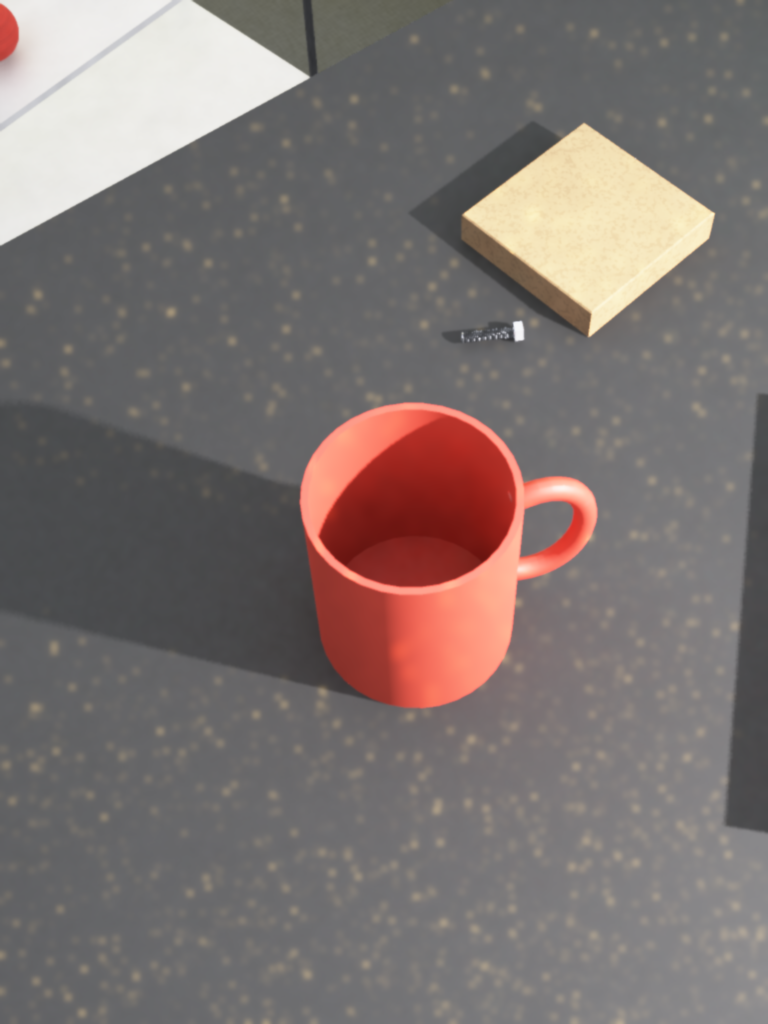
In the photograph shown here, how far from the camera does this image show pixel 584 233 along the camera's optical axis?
0.78 meters

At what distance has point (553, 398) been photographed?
75.0 cm

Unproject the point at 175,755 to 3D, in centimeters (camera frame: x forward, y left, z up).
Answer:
(65.8, 9.2, -10.8)

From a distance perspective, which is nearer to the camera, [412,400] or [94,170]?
[412,400]

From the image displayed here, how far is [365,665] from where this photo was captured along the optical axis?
0.64 meters

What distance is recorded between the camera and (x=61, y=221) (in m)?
0.82

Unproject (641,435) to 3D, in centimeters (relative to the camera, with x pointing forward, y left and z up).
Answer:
(73.7, -12.8, 3.8)

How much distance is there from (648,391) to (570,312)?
58 millimetres

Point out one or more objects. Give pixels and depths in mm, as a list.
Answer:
- box (586, 228): 779 mm

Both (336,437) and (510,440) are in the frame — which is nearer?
(336,437)

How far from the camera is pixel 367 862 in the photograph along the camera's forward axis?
2.069ft

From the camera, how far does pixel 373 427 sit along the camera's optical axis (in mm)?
621

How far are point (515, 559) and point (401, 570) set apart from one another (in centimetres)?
10.1

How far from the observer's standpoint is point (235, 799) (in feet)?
2.12

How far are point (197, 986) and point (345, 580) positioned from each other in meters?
0.18

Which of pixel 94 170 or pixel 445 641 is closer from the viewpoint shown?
pixel 445 641

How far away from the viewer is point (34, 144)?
1.76 m

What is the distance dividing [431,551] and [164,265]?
0.754ft
